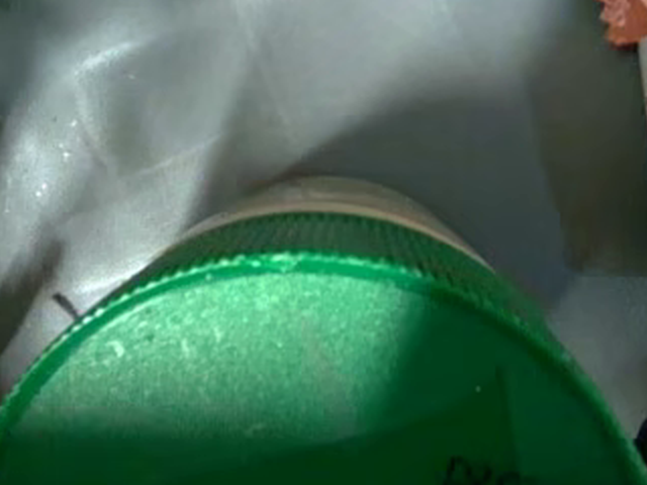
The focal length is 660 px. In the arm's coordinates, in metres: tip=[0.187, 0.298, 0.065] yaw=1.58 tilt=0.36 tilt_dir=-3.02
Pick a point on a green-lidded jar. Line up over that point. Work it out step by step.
Green-lidded jar: at (312, 415)
Going straight down, the gripper lands at: (310, 351)
Gap right in the image ≈ 0.002 m
Gap up in the image ≈ 0.020 m (measured parallel to the ground, though from here the point appears below the landing spot)
Image right, in the arm's axes = (cos(yaw), sin(yaw)) = (cos(1.58), sin(1.58)) = (-0.009, 1.000)
Image up, in the arm's axes = (-sin(yaw), cos(yaw)) = (-1.000, -0.009)
Move = gap right · image right + gap up · image up = 0.002 · (-0.009, 1.000) + 0.020 · (-1.000, -0.009) = (-0.020, 0.002) m
Goal = tip + move = (0.187, 0.298) + (-0.020, 0.002) = (0.167, 0.300) m
Distance to move = √((-0.020)² + 0.002²) = 0.02010 m
Lined up already (within 0.02 m)? 0.02010 ≥ 0.02, so no
